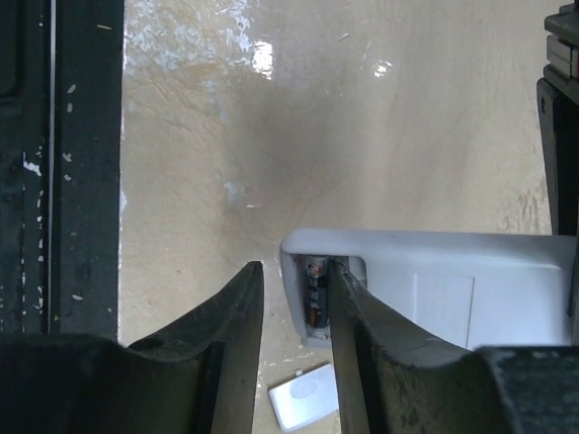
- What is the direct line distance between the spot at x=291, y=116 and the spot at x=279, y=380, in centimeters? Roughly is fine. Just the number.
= 18
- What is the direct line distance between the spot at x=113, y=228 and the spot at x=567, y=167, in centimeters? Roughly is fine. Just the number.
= 23
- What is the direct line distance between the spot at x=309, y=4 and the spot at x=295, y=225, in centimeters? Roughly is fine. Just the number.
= 15
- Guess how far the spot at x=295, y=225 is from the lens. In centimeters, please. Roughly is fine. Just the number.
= 27
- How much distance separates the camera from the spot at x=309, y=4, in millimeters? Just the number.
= 269
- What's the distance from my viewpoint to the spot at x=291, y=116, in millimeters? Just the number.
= 269
